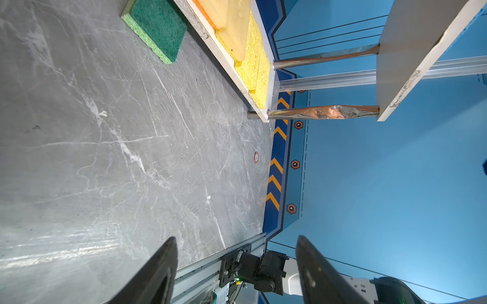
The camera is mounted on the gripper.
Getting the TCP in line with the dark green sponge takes 102 mm left and 130 mm up.
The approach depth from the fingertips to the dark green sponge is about 204 mm.
